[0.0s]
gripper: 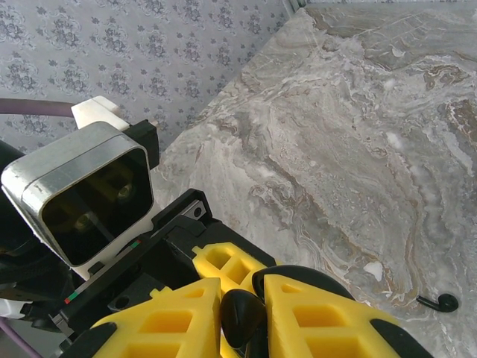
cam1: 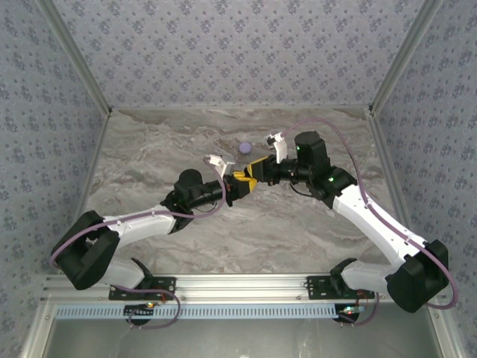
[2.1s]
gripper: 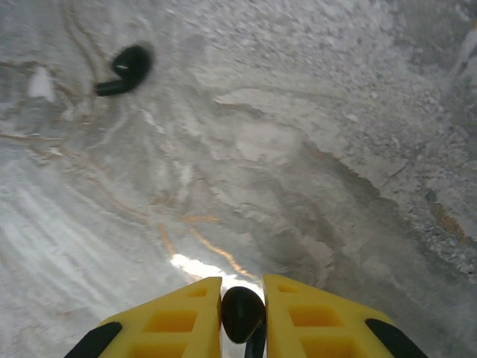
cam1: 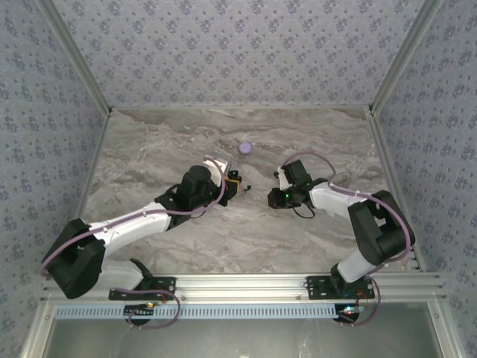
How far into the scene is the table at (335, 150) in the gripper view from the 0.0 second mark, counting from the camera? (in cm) 43.5
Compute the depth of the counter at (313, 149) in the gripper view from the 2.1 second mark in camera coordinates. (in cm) 10.1
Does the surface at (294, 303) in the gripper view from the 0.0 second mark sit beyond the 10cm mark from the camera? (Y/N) N.
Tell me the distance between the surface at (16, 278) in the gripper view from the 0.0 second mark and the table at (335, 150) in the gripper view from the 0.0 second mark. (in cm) 39.8
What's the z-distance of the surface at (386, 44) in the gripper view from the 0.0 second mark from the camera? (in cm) 49.7
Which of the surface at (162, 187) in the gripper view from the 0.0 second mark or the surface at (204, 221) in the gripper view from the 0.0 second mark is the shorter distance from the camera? surface at (204, 221) in the gripper view from the 0.0 second mark
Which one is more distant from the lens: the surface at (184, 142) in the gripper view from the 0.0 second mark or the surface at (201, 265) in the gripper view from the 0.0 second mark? surface at (184, 142) in the gripper view from the 0.0 second mark
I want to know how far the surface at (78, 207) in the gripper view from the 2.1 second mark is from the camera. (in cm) 15.2
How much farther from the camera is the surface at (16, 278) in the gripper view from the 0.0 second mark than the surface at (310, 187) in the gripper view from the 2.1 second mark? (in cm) 11.2
